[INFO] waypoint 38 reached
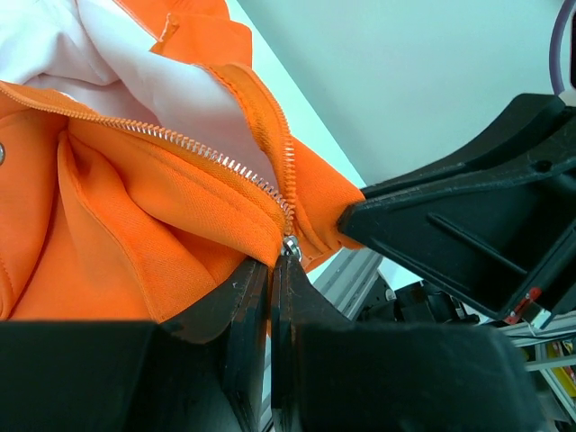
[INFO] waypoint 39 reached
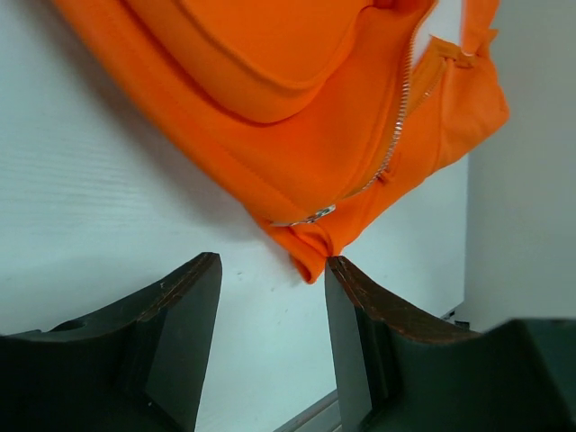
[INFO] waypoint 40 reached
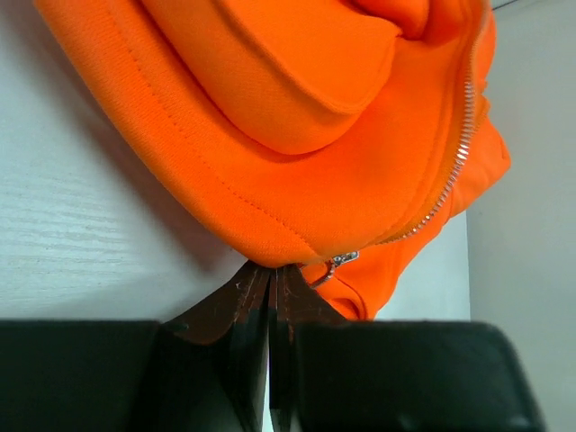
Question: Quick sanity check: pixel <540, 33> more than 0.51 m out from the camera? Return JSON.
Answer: {"result": true}

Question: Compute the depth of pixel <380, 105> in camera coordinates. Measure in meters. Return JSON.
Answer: {"result_m": 0.166}

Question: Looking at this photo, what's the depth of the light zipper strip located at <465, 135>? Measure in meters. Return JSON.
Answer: {"result_m": 0.155}

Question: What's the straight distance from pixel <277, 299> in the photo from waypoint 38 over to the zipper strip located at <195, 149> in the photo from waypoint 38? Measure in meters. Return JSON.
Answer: {"result_m": 0.065}

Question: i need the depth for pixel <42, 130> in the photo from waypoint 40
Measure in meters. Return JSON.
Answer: {"result_m": 0.098}

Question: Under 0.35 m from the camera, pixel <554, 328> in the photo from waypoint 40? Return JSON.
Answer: {"result": false}

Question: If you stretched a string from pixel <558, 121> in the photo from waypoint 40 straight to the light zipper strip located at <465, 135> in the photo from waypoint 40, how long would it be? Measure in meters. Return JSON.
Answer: {"result_m": 0.666}

